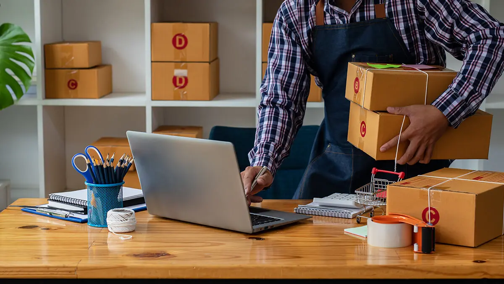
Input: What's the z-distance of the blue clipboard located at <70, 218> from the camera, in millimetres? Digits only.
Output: 2065
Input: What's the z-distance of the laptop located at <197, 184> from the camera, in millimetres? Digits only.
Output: 1966
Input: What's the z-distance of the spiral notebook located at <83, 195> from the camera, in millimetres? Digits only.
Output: 2170
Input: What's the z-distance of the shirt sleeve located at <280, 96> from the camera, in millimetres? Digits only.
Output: 2451
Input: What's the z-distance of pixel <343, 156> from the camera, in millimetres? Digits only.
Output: 2460
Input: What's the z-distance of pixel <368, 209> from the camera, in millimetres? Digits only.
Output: 2133
